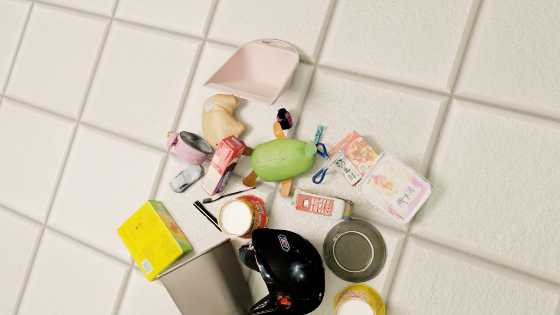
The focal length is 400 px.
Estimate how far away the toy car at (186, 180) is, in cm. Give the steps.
Edge pixels: (172, 190), (201, 166)
Actual size ≈ 12.2 cm
Size in the image = √((201 - 172)² + (190 - 166)²) = 38 px
Depth = focal length · actual size / size in the image = 400 · 12.2 / 38 = 128.4 cm
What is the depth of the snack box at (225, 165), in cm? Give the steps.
Edge pixels: (236, 138), (207, 193)
Actual size ≈ 18.8 cm
Size in the image = √((236 - 207)² + (193 - 138)²) = 62 px
Depth = focal length · actual size / size in the image = 400 · 18.8 / 62 = 121.3 cm
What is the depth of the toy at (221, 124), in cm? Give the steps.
Edge pixels: (216, 94), (216, 148)
Actual size ≈ 17.0 cm
Size in the image = 148 - 94 = 54 px
Depth = focal length · actual size / size in the image = 400 · 17.0 / 54 = 125.9 cm
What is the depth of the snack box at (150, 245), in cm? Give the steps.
Edge pixels: (134, 212), (171, 264)
Actual size ≈ 20.6 cm
Size in the image = √((171 - 134)² + (264 - 212)²) = 64 px
Depth = focal length · actual size / size in the image = 400 · 20.6 / 64 = 128.8 cm
